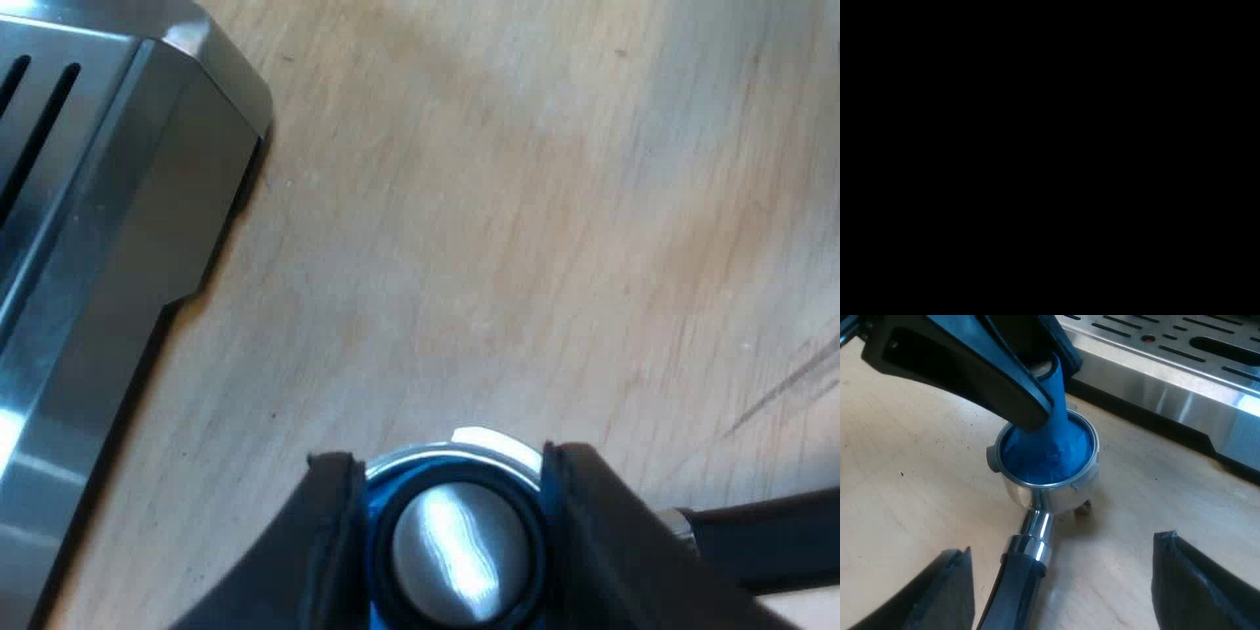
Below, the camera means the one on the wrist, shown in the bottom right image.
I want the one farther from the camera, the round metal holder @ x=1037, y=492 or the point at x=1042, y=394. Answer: the round metal holder @ x=1037, y=492
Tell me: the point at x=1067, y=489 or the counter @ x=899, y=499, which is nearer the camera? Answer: the point at x=1067, y=489
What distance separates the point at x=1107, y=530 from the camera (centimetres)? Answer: approximately 26.5 centimetres
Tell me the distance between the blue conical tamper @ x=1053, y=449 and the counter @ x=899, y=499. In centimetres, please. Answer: approximately 14.4 centimetres
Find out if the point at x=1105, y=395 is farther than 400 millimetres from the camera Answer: no
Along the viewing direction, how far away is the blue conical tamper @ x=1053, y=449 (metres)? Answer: approximately 0.209 metres
